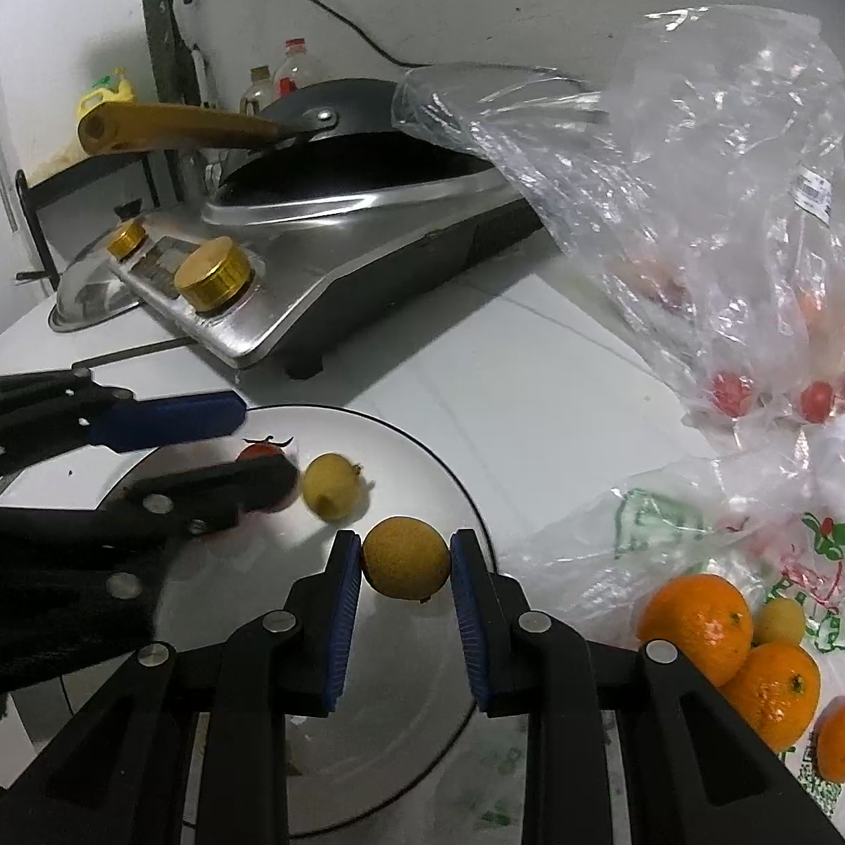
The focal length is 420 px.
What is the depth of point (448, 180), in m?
0.254
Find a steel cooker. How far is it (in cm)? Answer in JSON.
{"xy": [342, 256], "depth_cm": 19.5}
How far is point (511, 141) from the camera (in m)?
0.257
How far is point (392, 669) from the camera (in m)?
0.131
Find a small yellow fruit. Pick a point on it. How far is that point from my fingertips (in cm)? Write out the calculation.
Where the fingertips would meet: at (407, 546), depth: about 12.9 cm
Small yellow fruit: at (329, 485), depth: about 16.6 cm
Forward = object depth - fingertip depth = 16.6 - 12.9 = 3.7 cm
Right of the fingertips: about -3.1 cm
Down from the fingertips: about -1.5 cm
Total distance = sqrt(forward^2 + right^2 + down^2) = sqrt(3.7^2 + (-3.1)^2 + (-1.5)^2) = 5.1 cm
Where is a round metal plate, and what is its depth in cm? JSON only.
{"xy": [410, 703], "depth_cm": 11.9}
